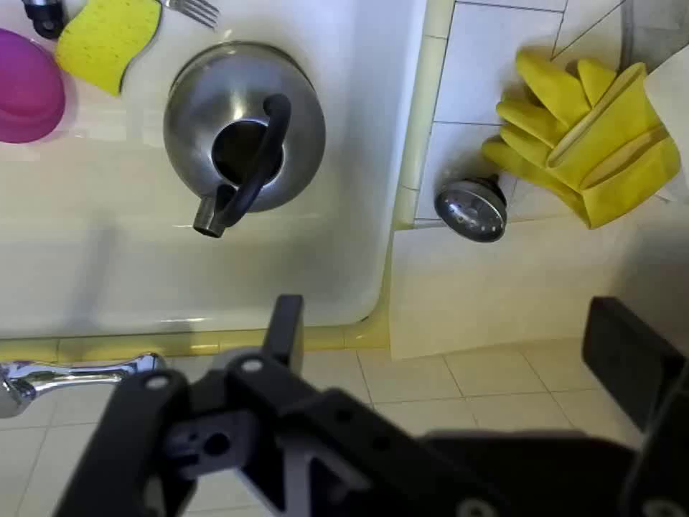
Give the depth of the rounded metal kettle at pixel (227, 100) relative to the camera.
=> Approximately 55.9 cm.
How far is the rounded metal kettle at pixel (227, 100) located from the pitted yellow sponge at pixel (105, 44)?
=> Roughly 15.4 cm in a straight line.
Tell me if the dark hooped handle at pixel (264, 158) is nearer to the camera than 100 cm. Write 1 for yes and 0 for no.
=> 1
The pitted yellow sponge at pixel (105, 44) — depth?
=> It's roughly 57.7 cm from the lens.
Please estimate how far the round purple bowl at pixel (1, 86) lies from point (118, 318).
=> Roughly 29.4 cm in a straight line.
